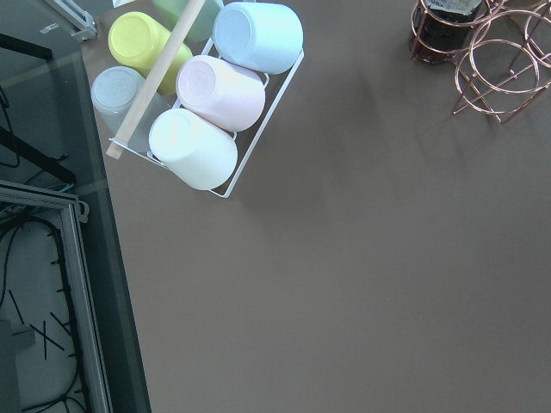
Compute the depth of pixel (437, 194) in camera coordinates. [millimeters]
501
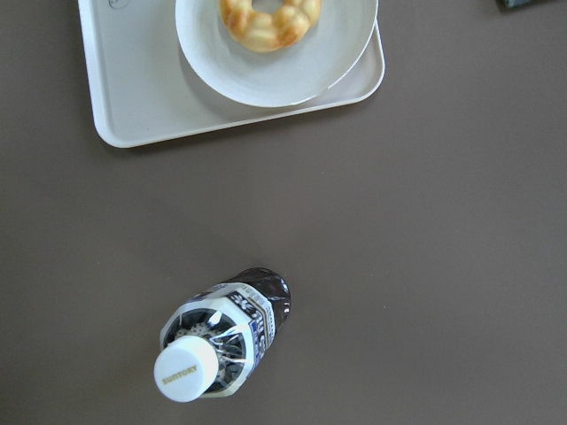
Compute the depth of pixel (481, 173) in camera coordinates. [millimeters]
390
